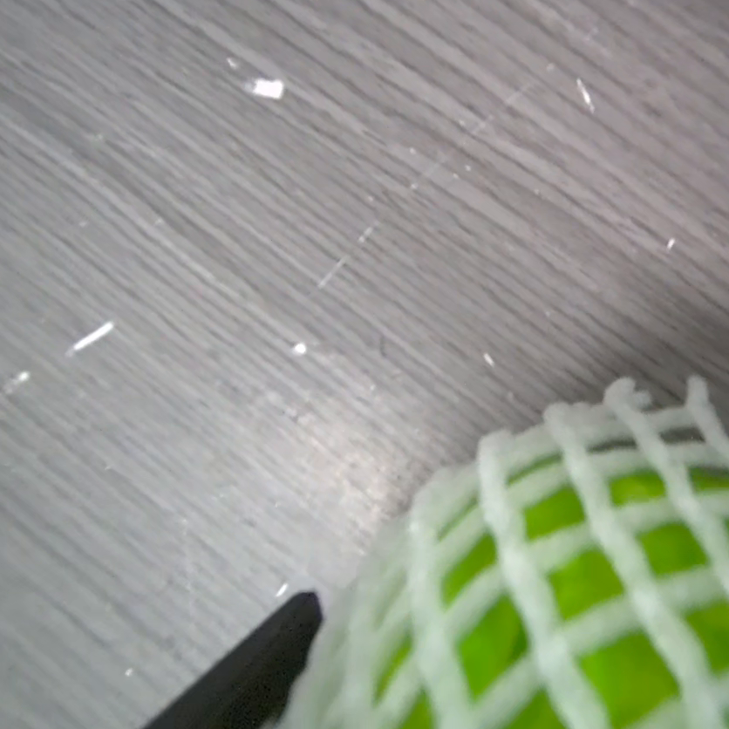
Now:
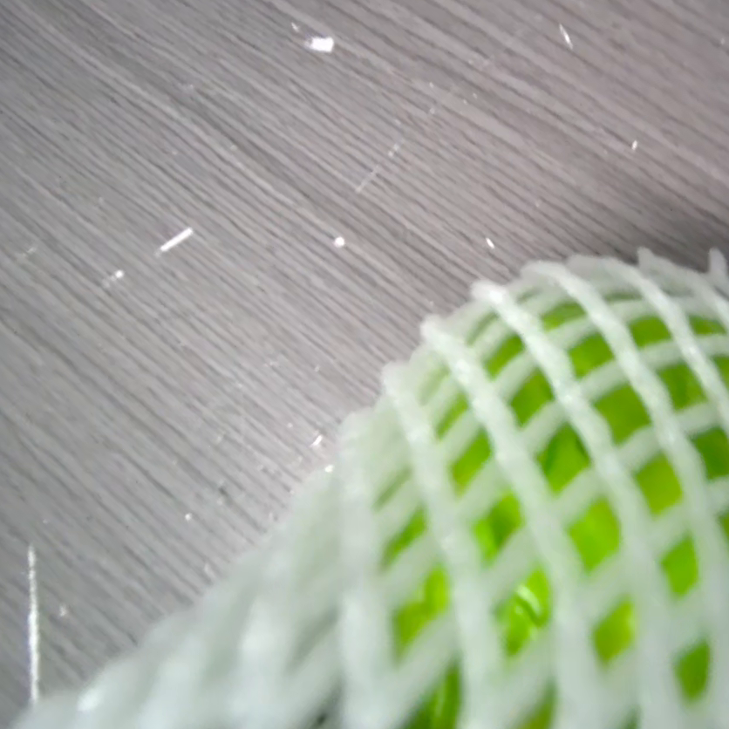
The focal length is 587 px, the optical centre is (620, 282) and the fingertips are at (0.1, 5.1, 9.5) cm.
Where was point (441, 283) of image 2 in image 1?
[428, 407]
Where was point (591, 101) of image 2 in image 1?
[617, 183]
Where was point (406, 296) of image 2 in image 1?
[385, 421]
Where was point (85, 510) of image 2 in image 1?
[3, 660]
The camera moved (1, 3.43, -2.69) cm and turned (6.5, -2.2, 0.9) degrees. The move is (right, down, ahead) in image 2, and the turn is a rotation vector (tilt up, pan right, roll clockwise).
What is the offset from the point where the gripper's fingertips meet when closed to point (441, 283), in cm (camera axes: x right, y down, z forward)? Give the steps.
Match in image 1: (428, 407)
Lens distortion: small
With the camera's turn undone = (428, 407) rotated by (-6.5, 2.2, -0.9) degrees = (450, 480)
Parallax in y = 480 - 283 = 197 px
Pixels from centre = 480 - 282 = 198 px
Depth = (focal length * move down - pixels from centre * move ahead) / parallax = (587 * 3.43 - 198 * (-2.69)) / 197 = (2013.41 - (-532.62)) / 197 = 2546.03 / 197 = 12.9 cm
Right of the camera = (x - centre x) * depth / focal length = (441 - 620) * 12.9 / 587 = -3.9 cm
Down from the camera = (y - centre y) * depth / focal length = (283 - 282) * 12.9 / 587 = 0.0 cm
From the fingertips = (right, down, depth) - fingertips = (-3.9, 0.0, 12.9) - (0.1, 5.1, 9.5) = (-4.0, -5.1, 3.4) cm
Would the fingertips close on that exact spot? no
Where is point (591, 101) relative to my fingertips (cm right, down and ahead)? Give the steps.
Match in image 1: (617, 183)
Lens distortion: small
With the camera's turn undone = (617, 183) rotated by (-6.5, 2.2, -0.9) degrees = (638, 250)
Parallax in y = 250 - 101 = 149 px
Pixels from centre = 250 - 282 = -32 px
Depth = (focal length * move down - pixels from centre * move ahead) / parallax = (587 * 3.43 - (-32) * (-2.69)) / 149 = (2013.41 - 86.08) / 149 = 1927.33 / 149 = 12.9 cm
Right of the camera: about -0.6 cm
Down from the camera: about -3.7 cm
From the fingertips = (right, down, depth) - fingertips = (-0.6, -3.7, 12.9) - (0.1, 5.1, 9.5) = (-0.7, -8.8, 3.4) cm
Would the fingertips close on that exact spot? no
